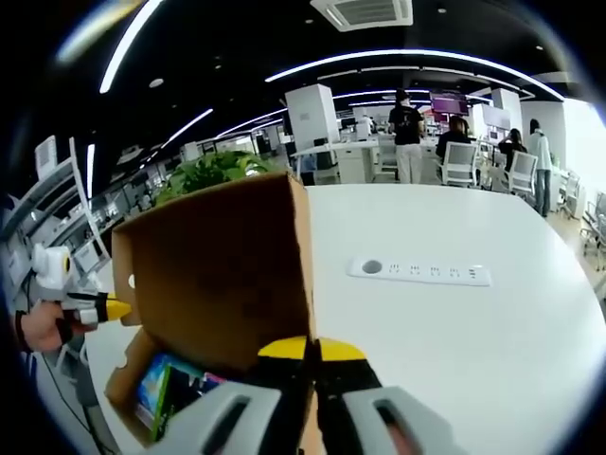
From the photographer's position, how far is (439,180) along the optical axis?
2110mm

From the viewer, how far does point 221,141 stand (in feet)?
16.914

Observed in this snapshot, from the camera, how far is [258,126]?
522.4 centimetres

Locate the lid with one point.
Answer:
[218, 274]

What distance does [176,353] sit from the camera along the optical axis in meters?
0.217

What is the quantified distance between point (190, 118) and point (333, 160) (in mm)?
4047

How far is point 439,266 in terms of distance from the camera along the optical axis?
338 mm

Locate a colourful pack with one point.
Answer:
[156, 387]

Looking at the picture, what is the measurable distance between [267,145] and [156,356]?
625.5 cm

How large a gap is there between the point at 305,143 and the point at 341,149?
2527 millimetres

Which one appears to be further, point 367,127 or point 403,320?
point 367,127

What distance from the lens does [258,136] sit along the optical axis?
17.604 ft

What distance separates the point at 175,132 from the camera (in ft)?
13.531

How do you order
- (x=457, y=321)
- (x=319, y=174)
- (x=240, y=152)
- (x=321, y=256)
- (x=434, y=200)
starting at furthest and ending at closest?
(x=319, y=174)
(x=434, y=200)
(x=240, y=152)
(x=321, y=256)
(x=457, y=321)

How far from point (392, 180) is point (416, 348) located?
302.3 cm

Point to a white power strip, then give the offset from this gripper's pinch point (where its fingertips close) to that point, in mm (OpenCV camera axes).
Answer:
(420, 271), offset (199, -2, 214)

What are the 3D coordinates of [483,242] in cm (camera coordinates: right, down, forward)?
(42.2, -0.4, 35.7)

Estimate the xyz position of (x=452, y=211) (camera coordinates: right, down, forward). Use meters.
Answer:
(0.443, -0.101, 0.513)

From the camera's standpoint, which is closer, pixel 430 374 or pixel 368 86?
pixel 430 374

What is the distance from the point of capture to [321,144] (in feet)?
15.513
